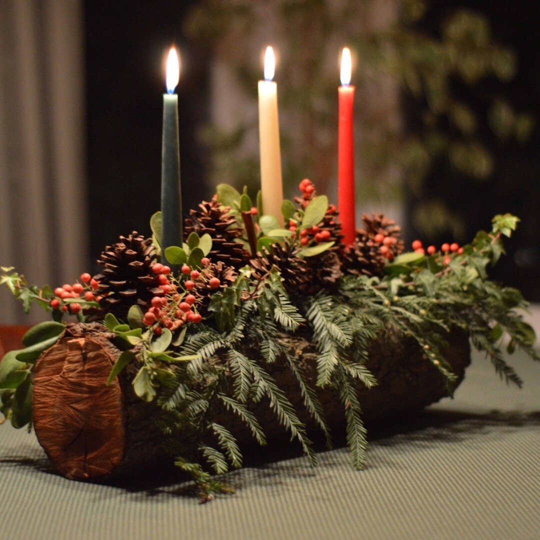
Find the distance between the red candle @ <345, 154> and the camera. It's 1289 mm away.
Depth of the cream candle @ <270, 139> from the viewer? Looks like 1243 mm.
Compared to 130 mm, is the pine cone @ <127, 275> wider? (Y/N) N
Looking at this photo, what's the depth of the teal candle @ <171, 161>? 1126 mm or so.
Ignore everything else; how wide is the teal candle @ <171, 161>? 18 mm or so.
how long is the pine cone @ <127, 275> It comes to about 86 mm.
Before I go further, how long is the teal candle @ <171, 161>? About 222 mm.
width of the red candle @ <345, 154>? Something like 19 mm.
